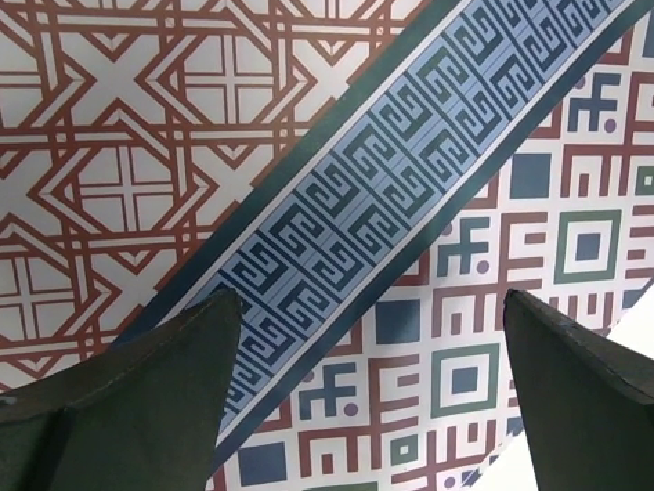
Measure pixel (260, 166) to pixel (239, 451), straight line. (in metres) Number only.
0.087
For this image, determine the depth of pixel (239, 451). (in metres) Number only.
0.169
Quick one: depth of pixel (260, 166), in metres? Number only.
0.147
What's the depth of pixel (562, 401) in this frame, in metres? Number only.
0.102
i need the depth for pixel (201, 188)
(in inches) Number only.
5.7
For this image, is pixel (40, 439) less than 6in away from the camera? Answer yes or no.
yes
